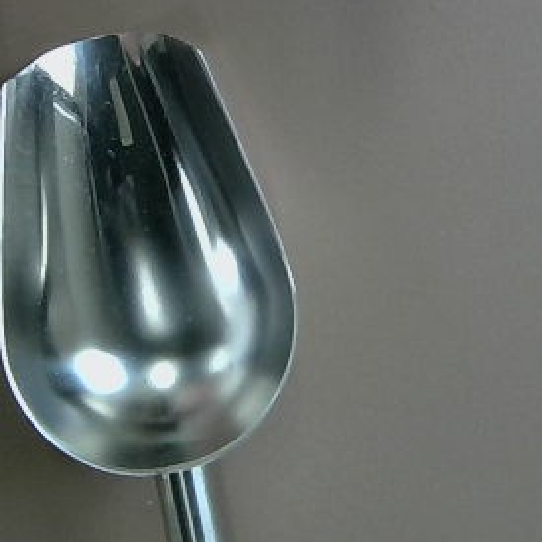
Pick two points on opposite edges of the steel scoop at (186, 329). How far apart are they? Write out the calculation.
Physical size ≈ 9.8 cm
Opposite edges: (0, 329), (292, 329)
Apparent size = 292 - 0 = 292 px
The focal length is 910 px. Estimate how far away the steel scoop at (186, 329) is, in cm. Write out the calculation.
Distance from the camera = focal length · physical size / apparent size = 910 · 9.8 / 292 = 30.5 cm
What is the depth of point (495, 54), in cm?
34.0
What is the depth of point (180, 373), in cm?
31.8
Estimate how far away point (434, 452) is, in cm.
35.0
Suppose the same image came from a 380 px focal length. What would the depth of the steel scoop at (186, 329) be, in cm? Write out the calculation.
Distance from the camera = focal length · physical size / apparent size = 380 · 9.8 / 292 = 12.8 cm
